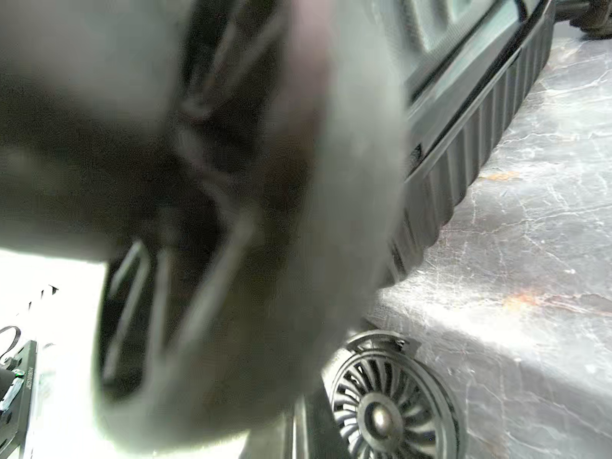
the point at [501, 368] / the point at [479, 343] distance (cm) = 1.3
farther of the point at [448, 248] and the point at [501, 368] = point at [448, 248]
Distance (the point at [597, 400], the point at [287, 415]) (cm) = 14.4
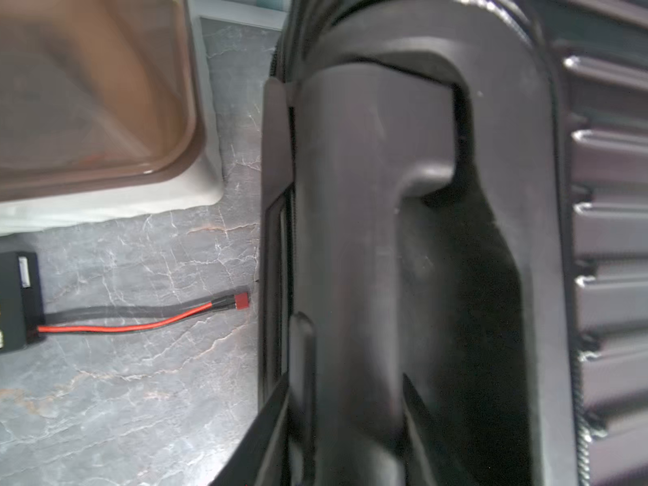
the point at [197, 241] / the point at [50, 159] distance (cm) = 14.4
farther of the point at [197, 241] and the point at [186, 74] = point at [197, 241]
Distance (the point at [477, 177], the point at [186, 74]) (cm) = 12.4
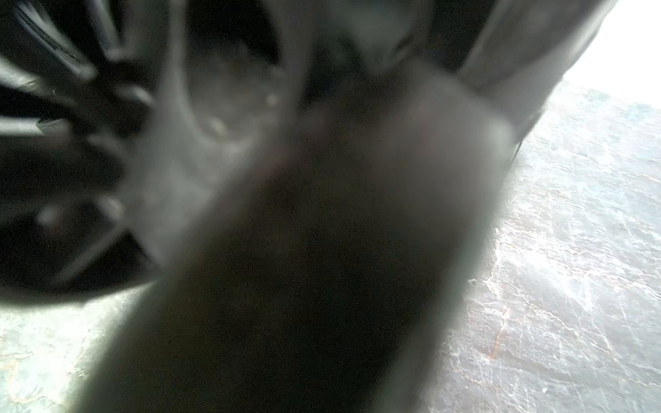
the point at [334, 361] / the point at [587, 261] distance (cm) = 26.9
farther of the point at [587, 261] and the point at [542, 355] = point at [587, 261]
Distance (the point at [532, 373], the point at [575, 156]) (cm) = 25.9
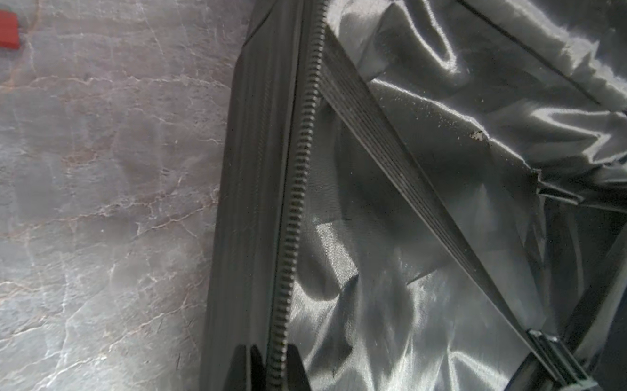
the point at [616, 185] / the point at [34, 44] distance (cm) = 40.7
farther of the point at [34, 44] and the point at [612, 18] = point at [612, 18]
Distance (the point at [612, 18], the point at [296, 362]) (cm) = 19.7
